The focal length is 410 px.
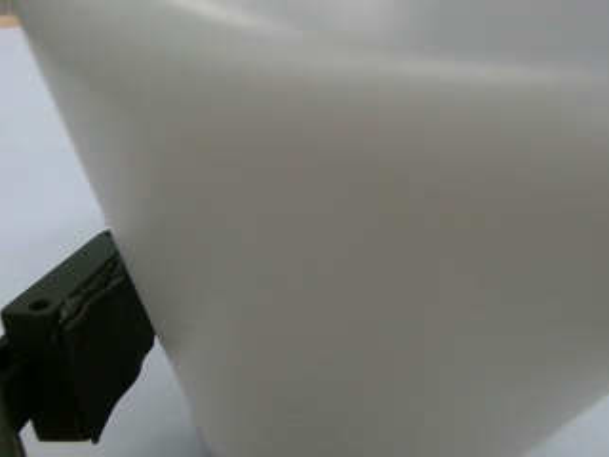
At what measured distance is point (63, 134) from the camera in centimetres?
22.0

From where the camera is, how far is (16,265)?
160mm

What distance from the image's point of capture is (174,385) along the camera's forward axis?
0.426 ft

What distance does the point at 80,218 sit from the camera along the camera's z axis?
0.584ft

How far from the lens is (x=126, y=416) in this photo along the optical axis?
0.123 metres

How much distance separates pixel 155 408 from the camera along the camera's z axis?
0.409 feet

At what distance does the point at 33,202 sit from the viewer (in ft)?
0.602

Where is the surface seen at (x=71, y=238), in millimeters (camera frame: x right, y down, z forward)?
(-95, 4, 169)

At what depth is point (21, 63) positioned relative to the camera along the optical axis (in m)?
0.274

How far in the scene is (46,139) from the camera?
0.215 metres
